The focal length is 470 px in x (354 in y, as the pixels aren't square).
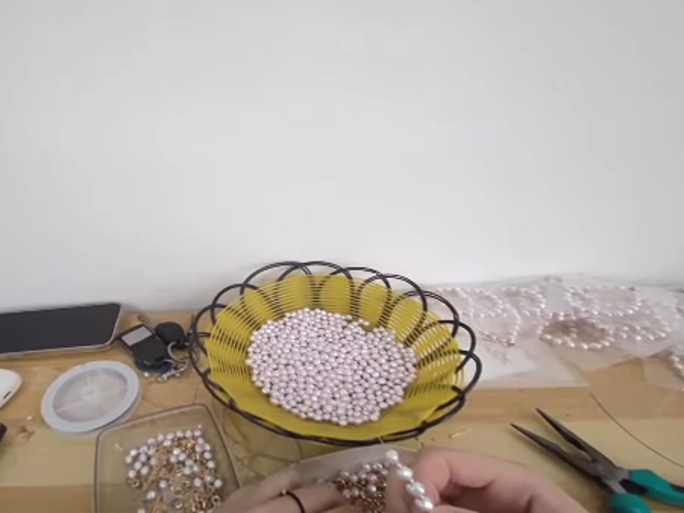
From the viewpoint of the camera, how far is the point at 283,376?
404 millimetres

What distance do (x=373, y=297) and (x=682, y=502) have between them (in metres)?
0.246

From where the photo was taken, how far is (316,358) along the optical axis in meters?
0.423

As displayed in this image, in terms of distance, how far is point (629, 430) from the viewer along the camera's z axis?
414mm

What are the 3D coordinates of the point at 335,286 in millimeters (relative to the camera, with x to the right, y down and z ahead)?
(-11, 38, 478)

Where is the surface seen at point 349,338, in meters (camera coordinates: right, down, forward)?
(0.002, 0.095, 0.445)

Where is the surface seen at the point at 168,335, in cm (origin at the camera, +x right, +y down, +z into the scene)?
(-17.0, 10.3, 45.3)

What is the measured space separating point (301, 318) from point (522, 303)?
0.205 metres

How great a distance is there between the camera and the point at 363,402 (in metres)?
0.387

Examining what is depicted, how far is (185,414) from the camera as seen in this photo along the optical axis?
15.20 inches

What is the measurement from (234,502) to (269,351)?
0.519 feet

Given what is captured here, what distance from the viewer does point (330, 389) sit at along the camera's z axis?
395 millimetres

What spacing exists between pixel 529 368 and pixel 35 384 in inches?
16.88

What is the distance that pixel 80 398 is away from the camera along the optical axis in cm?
38.4

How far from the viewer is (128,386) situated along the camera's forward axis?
0.395 metres

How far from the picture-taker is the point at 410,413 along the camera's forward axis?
0.367 meters
